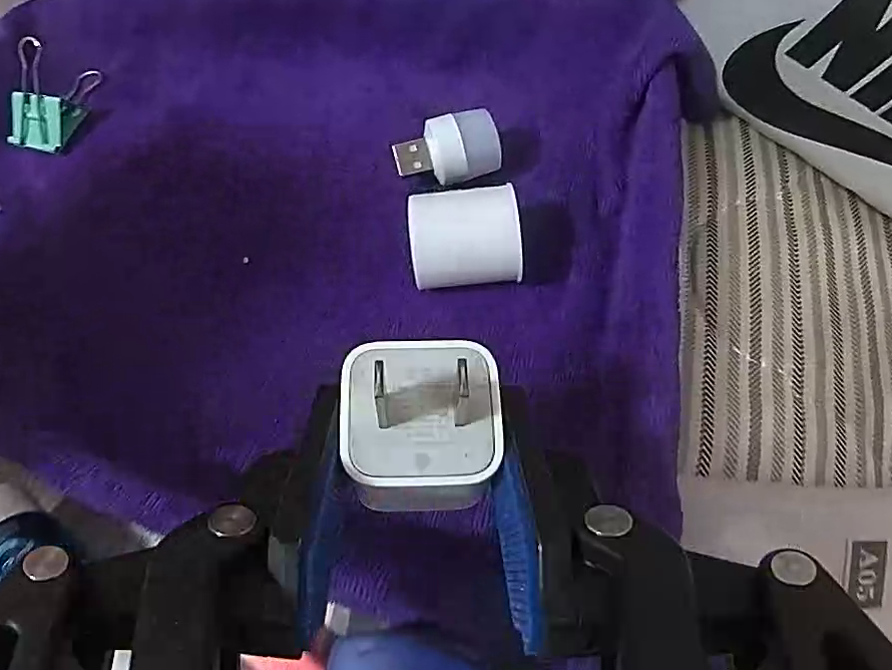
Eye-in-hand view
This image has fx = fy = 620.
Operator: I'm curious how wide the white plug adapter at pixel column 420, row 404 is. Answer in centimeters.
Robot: 2.7cm
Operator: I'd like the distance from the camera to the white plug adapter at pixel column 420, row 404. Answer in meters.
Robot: 0.101m
